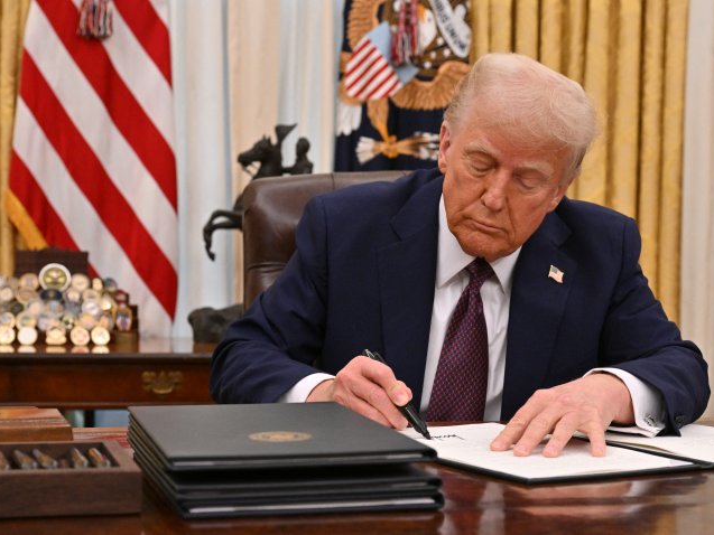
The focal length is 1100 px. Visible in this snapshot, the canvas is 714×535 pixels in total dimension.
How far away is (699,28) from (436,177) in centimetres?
229

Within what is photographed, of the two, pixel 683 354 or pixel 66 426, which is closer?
pixel 66 426

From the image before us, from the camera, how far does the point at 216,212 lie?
385cm

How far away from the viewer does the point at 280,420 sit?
130 cm

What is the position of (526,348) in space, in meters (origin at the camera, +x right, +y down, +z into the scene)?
(0.33, 0.16, 2.13)

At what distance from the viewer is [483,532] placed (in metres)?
1.05

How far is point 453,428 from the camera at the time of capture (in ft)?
5.64

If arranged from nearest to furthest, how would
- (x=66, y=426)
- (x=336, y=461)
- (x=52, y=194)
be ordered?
(x=336, y=461), (x=66, y=426), (x=52, y=194)

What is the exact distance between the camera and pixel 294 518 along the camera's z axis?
1.06m

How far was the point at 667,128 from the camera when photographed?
4.28 meters

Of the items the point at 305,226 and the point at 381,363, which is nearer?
the point at 381,363

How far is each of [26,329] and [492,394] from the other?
6.29 ft

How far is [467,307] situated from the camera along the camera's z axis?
213 cm

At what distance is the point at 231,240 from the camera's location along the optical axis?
4256 mm

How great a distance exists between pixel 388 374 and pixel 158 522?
576 mm

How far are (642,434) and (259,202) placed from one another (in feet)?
4.08

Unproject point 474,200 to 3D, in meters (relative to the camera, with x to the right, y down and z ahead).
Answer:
(0.22, -0.12, 2.05)

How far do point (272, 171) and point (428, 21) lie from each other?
0.92 meters

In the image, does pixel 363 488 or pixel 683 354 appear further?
pixel 683 354

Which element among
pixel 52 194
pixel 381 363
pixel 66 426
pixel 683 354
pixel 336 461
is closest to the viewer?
pixel 336 461

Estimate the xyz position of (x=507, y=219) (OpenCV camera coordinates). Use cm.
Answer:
(28, -9, 204)

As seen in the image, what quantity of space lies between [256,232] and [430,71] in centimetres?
179

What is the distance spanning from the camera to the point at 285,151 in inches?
168
